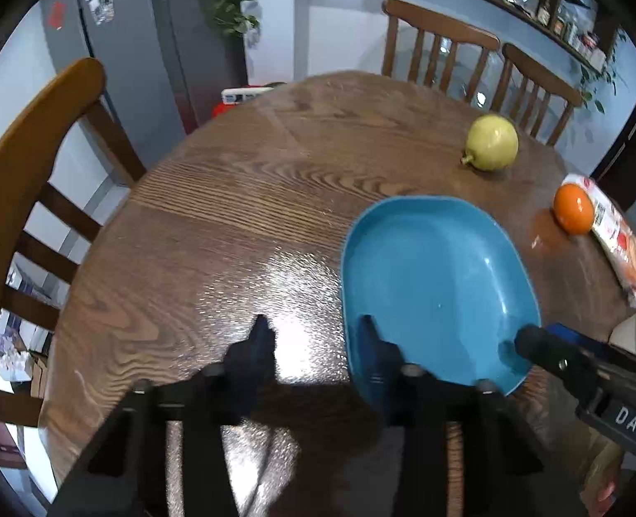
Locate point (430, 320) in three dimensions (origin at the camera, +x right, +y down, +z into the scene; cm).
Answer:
(6.8, 3.7, 14.0)

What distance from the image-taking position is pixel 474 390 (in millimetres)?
64

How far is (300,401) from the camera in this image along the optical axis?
0.398 feet

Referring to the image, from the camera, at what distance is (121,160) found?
0.260 metres

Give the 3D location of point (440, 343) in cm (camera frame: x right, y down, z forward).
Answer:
(7.3, 5.1, 13.4)

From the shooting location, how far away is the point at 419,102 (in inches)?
11.01

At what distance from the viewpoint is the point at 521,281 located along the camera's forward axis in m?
0.131

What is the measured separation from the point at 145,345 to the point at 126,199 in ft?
0.470

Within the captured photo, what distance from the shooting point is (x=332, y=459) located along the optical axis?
4.15 inches

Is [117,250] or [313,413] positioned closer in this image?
[313,413]

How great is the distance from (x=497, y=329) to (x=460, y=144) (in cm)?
21.2

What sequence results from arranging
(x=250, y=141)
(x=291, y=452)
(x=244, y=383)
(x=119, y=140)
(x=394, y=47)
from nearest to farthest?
(x=244, y=383)
(x=291, y=452)
(x=250, y=141)
(x=119, y=140)
(x=394, y=47)

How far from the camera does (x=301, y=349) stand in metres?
0.135

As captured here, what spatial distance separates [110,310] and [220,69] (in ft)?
3.542

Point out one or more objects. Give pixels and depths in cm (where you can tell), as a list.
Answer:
- round wooden table (234, 219): 17.5 cm
- blue shallow plate (437, 286): 14.9 cm
- grey fridge (122, 49)

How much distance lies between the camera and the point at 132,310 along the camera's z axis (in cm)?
13.9

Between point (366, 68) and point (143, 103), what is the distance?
966 mm

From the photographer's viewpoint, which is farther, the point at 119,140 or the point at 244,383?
the point at 119,140
